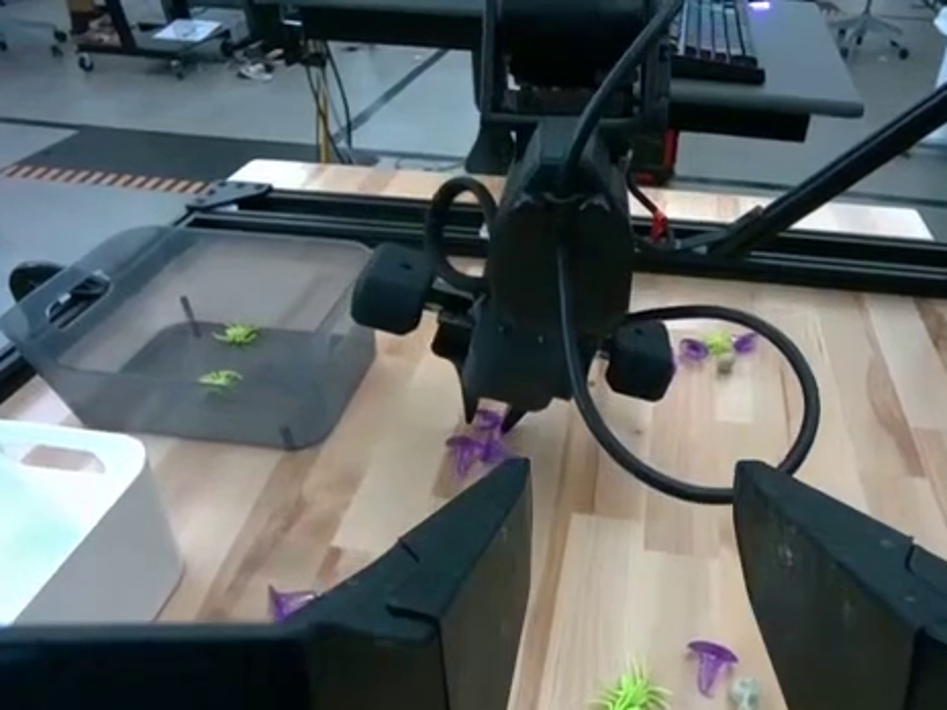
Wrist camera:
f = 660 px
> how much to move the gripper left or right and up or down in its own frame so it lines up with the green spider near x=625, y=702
Shift 12 millimetres right and 191 millimetres down.
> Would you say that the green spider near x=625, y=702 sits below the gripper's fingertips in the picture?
Yes.
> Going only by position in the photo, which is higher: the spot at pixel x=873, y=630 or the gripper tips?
The gripper tips are higher in the photo.
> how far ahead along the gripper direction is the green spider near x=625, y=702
About 137 millimetres along the axis.
